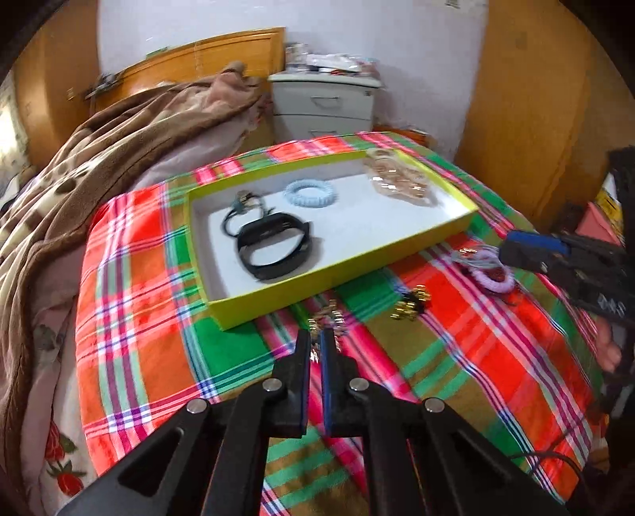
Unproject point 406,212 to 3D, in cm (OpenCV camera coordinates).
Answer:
(10.3, -6.7, 25.3)

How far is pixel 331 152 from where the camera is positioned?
1.118ft

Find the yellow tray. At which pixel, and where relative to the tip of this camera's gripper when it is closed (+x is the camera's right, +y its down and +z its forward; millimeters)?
(277,296), offset (-23, -20, 27)

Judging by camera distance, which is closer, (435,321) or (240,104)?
(435,321)

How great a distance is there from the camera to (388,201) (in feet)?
0.87

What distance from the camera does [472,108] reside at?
0.90 m

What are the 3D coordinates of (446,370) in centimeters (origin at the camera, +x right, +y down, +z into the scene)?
(9.4, 6.9, 14.5)

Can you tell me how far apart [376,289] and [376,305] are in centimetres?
1.5

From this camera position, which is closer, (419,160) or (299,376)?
(299,376)

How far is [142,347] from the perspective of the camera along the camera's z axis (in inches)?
5.62

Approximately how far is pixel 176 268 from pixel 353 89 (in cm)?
86.5

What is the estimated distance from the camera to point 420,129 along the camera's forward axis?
1.12 m

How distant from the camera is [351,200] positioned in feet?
0.85

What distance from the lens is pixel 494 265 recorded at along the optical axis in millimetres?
180

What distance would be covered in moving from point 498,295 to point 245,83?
1009 millimetres

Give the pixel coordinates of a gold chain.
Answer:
[331,317]

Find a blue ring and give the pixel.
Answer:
(310, 193)

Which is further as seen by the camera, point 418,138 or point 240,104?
point 418,138

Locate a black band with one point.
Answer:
[274,246]

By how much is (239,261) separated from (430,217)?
0.691ft

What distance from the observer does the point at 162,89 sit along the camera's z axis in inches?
30.83
